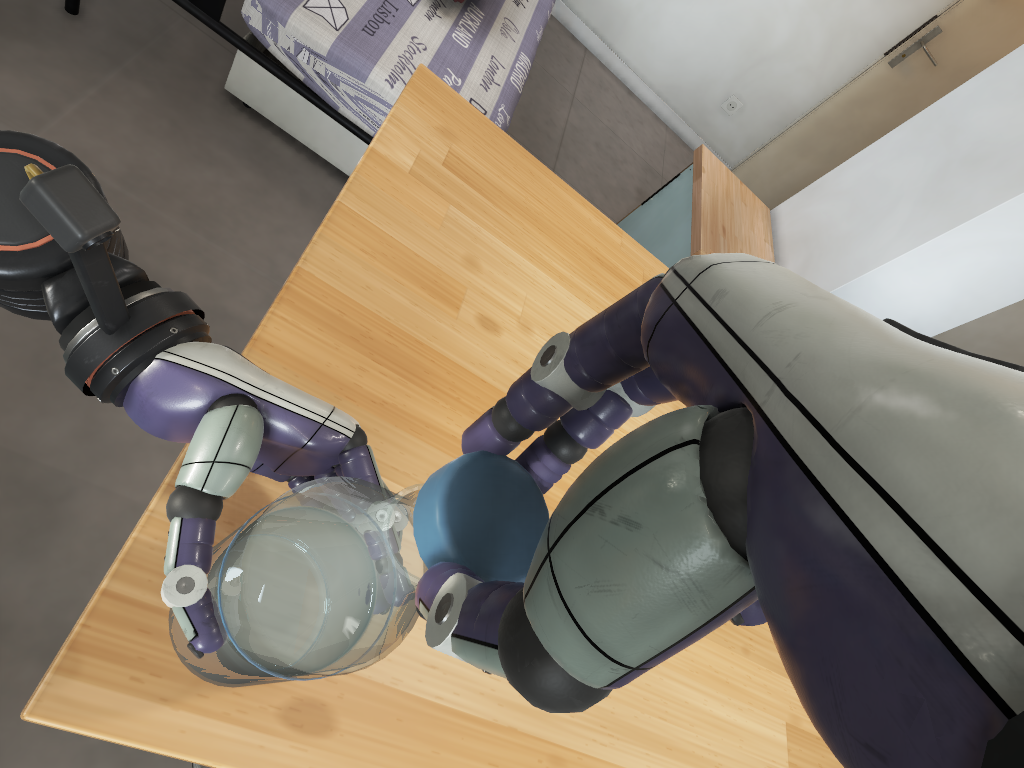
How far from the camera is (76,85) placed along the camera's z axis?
1369mm

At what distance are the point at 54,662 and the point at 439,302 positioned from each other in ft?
1.17

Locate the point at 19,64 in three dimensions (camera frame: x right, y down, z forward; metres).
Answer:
(-1.066, -0.691, 1.310)

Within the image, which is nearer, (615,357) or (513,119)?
(615,357)

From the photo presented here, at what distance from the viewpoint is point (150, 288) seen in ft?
0.96

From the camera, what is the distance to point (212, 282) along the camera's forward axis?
4.527 feet

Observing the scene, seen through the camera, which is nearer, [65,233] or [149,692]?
[65,233]

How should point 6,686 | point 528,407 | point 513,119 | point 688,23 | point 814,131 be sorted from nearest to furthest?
point 528,407 < point 6,686 < point 513,119 < point 688,23 < point 814,131

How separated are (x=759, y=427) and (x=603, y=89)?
10.902ft

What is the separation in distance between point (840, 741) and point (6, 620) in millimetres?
1263

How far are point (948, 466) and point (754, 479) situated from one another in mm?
21

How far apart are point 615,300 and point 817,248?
5.293ft

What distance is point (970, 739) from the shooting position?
4.8 cm

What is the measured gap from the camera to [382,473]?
1.433 feet

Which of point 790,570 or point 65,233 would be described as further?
point 65,233

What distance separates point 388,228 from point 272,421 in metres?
0.29

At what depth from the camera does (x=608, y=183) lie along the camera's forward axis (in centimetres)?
267.5

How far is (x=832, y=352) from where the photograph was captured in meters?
0.07

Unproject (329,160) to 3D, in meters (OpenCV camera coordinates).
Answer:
(-0.509, -0.624, 1.689)

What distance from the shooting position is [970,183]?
1.65m

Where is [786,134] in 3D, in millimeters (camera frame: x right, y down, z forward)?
(1474, -1340, 3250)

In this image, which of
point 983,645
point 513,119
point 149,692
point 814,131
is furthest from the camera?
point 814,131

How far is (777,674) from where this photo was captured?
616mm
